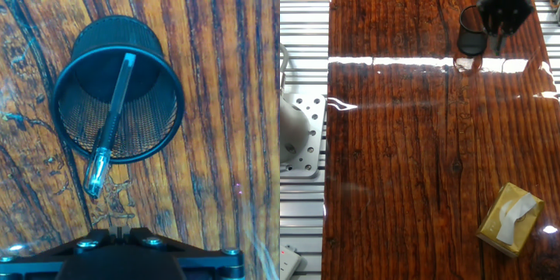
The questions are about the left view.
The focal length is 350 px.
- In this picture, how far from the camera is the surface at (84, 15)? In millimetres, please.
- 294 mm
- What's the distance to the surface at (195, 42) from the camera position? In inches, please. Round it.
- 12 in
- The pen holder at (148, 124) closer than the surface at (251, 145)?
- Yes
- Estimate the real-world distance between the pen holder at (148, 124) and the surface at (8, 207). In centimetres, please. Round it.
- 21 cm
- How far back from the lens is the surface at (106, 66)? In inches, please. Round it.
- 12 in
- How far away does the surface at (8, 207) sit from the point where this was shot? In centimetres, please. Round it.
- 40 cm
